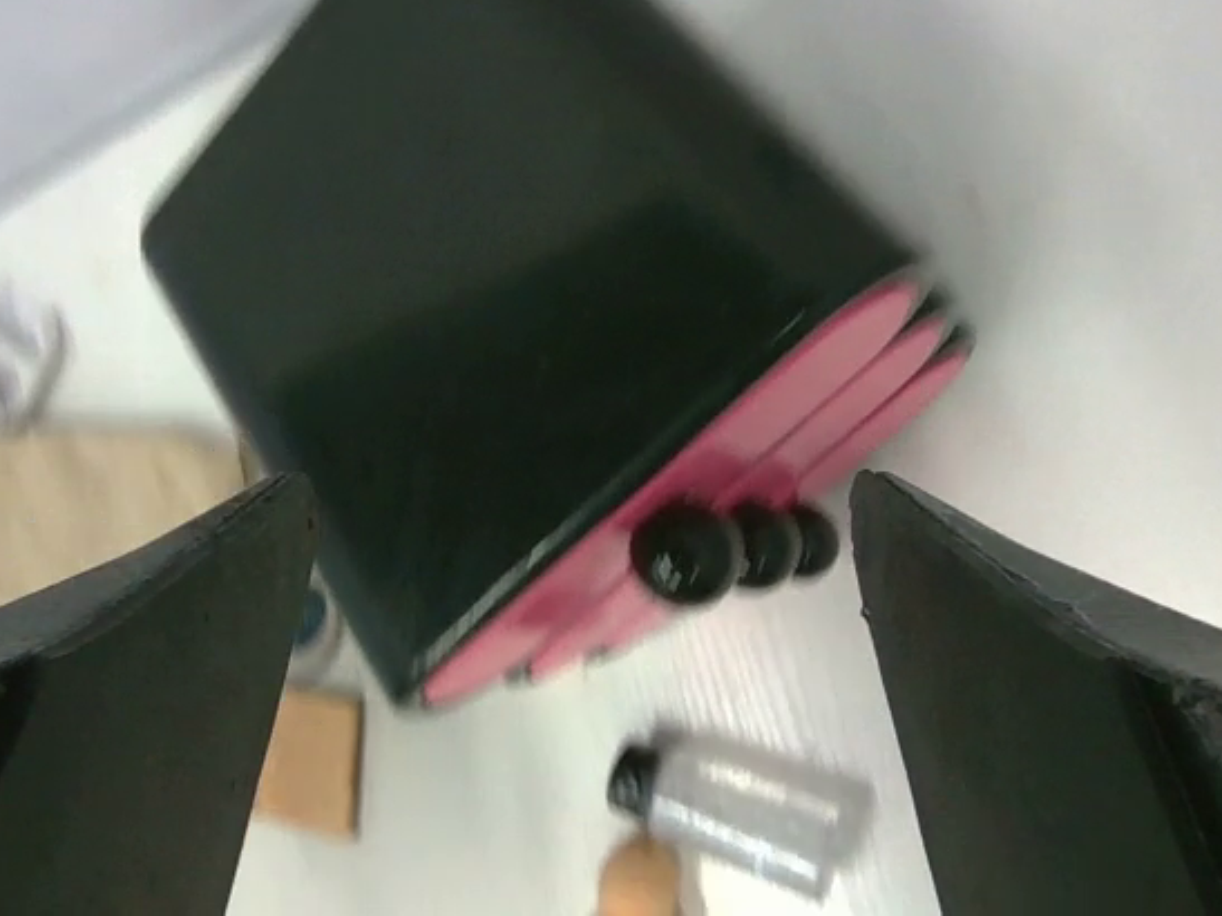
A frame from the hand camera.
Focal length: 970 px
> Which is the far one, the tan cloth near <79, 490> or the round black knob near <684, 546>?
the tan cloth
> Jaw opening for the round black knob near <684, 546> in cm? A rough figure will do.
approximately 3 centimeters
